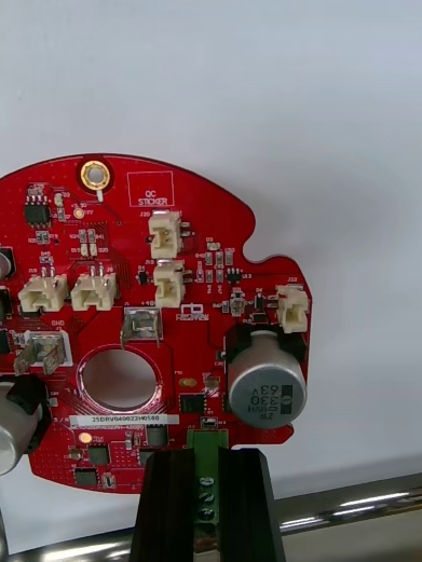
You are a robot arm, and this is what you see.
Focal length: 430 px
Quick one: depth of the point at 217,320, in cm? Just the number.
10.6
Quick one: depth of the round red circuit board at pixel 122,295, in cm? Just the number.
10.3
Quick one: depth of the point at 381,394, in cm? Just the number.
15.0
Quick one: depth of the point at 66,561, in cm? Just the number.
14.4
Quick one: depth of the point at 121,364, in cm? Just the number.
11.0
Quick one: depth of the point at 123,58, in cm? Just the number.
10.1
